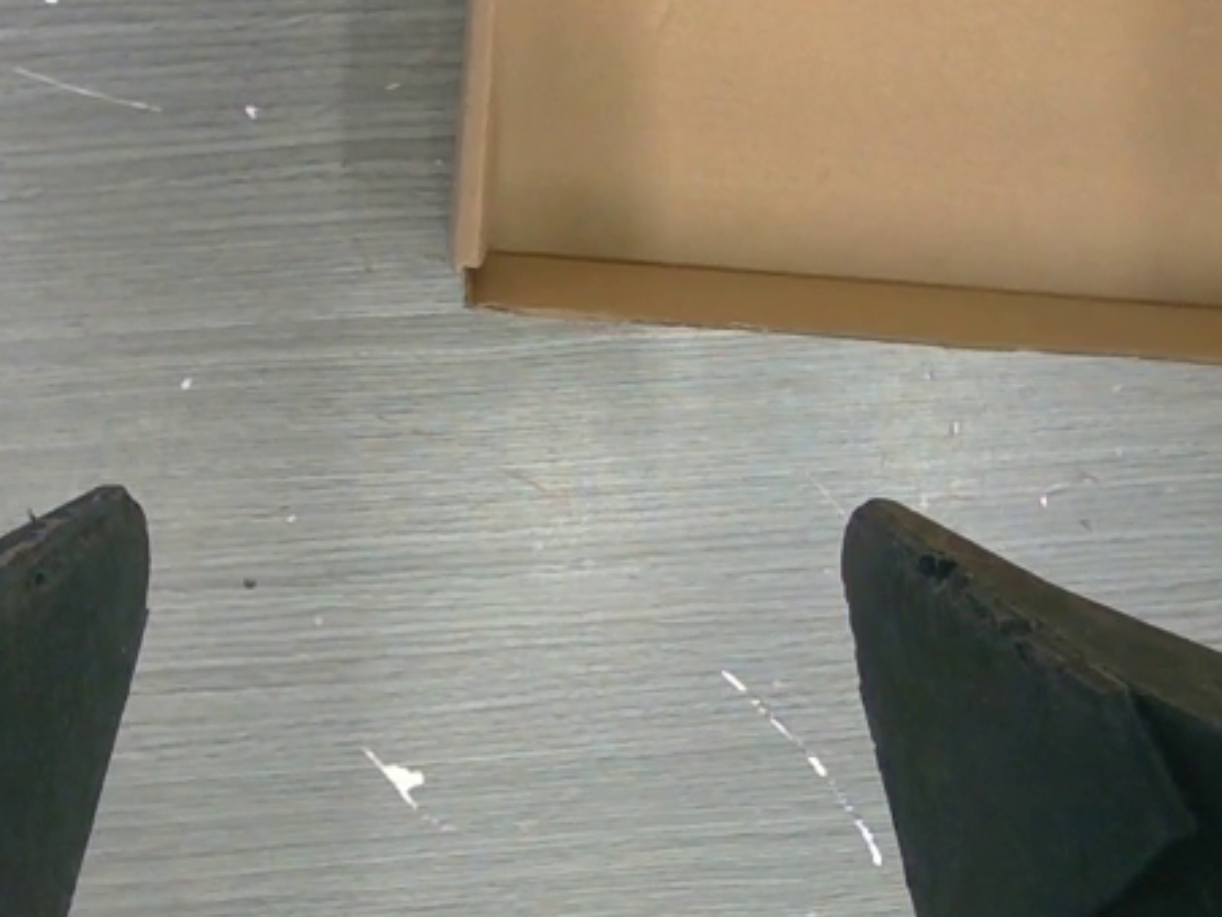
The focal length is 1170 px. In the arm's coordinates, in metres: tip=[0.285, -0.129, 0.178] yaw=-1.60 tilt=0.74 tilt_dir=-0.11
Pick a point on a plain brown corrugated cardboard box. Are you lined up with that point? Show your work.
Plain brown corrugated cardboard box: at (1047, 36)
Going straight down, the gripper lands at: (457, 365)
Offset right in the picture ≈ 0.155 m
Offset up in the picture ≈ 0.087 m
Picture right, in the arm's axes = (cos(yaw), sin(yaw)) = (cos(-1.60), sin(-1.60)) = (-0.029, -1.000)
Picture up, in the arm's axes = (-sin(yaw), cos(yaw)) = (1.000, -0.029)
Move = offset right * picture right + offset up * picture up = 0.155 * (-0.029, -1.000) + 0.087 * (1.000, -0.029) = (0.083, -0.158) m
New position = tip + move = (0.285, -0.129) + (0.083, -0.158) = (0.368, -0.287) m
Length of the move = sqrt(0.083^2 + (-0.158)^2) = 0.178 m
Lined up (within 0.02 m)? 0.178 >= 0.02, so no
